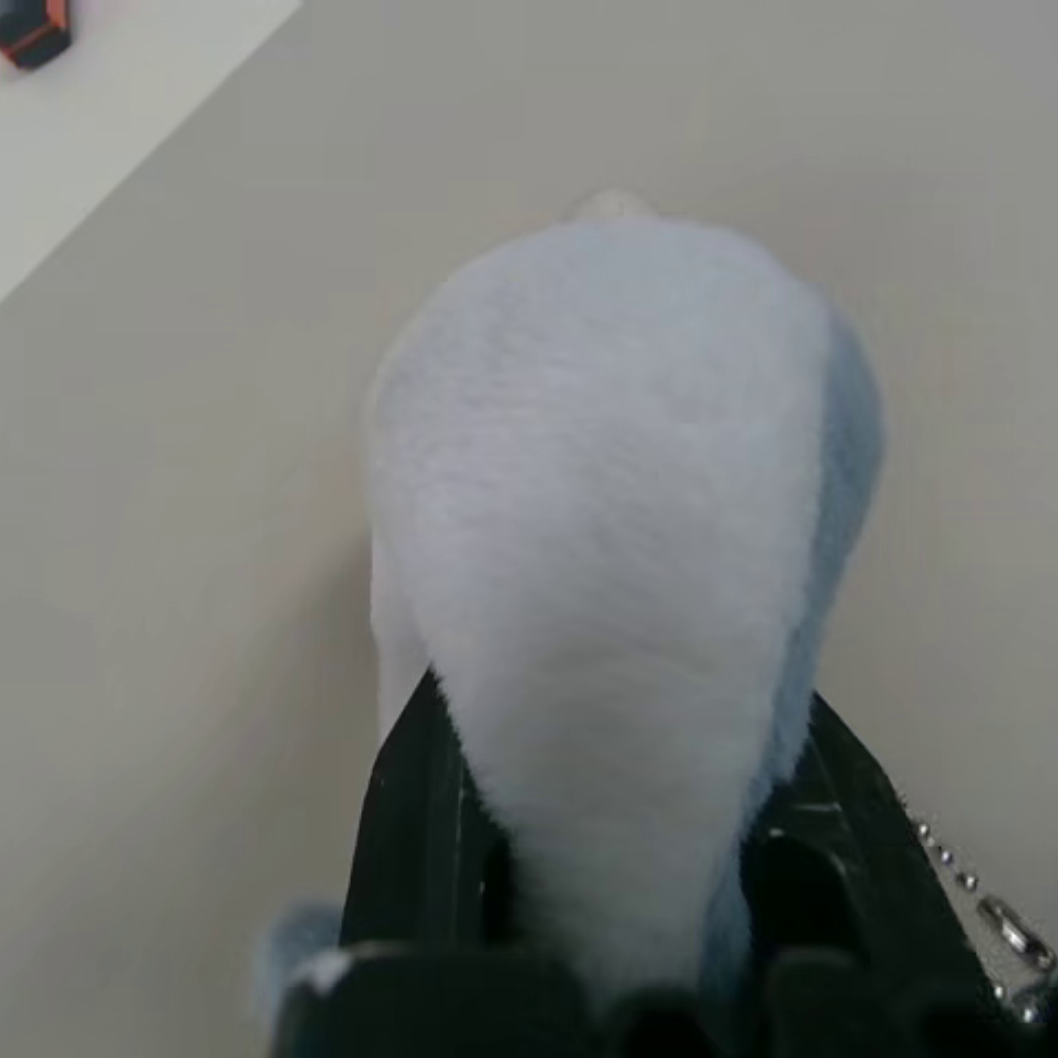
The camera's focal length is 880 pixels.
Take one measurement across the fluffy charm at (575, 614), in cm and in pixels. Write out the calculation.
Physical size ≈ 5.4 cm
Edges: (512, 848), (681, 222)
Size in pixels = sqrt((681 - 512)^2 + (848 - 222)^2) = 648 px
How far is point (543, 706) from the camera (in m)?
0.06
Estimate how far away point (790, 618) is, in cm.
6.5
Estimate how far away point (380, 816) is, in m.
0.06
